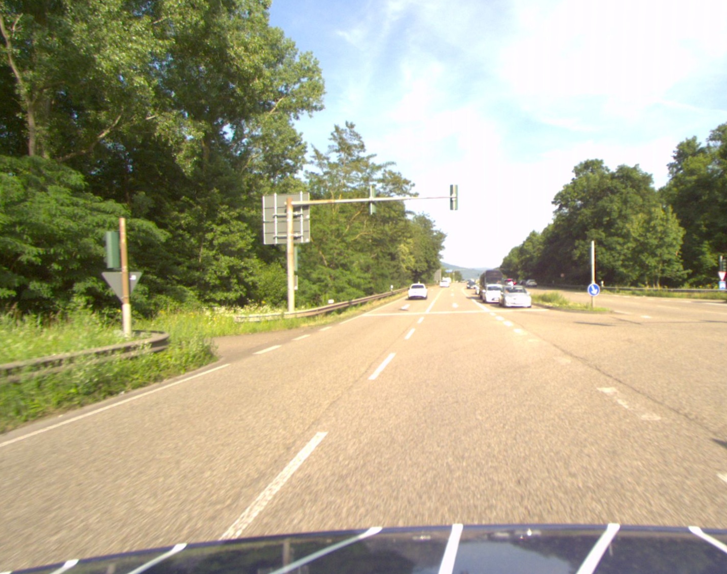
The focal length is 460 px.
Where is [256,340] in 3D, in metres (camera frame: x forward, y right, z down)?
(17.43, -3.50, 1.91)

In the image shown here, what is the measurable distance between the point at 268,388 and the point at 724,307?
22219mm

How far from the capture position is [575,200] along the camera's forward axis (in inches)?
2581

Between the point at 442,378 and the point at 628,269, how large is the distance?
166 feet

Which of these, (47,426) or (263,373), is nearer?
(47,426)

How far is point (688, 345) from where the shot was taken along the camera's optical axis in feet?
31.1

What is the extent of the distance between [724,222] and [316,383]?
5311cm

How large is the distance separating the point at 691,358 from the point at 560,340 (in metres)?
3.94

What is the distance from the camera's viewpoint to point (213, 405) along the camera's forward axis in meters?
7.72

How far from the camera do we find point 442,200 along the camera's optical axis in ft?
66.4

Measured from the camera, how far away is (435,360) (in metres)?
10.2

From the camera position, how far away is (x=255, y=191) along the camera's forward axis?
55050mm

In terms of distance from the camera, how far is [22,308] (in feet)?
82.5

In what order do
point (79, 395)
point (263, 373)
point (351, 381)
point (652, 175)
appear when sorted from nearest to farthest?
1. point (79, 395)
2. point (351, 381)
3. point (263, 373)
4. point (652, 175)

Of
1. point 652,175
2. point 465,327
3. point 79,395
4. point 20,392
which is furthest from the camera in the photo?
point 652,175

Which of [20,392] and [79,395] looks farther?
[79,395]

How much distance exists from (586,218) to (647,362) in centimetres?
5835

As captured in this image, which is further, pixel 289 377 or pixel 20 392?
pixel 289 377

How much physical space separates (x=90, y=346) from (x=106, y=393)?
39.7 inches

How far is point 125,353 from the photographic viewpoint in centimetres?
930

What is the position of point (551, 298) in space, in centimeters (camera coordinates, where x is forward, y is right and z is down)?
(2918, 1284, 78)

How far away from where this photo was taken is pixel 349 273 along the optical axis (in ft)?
139

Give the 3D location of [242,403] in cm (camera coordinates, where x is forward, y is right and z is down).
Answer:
(769, -176, 181)
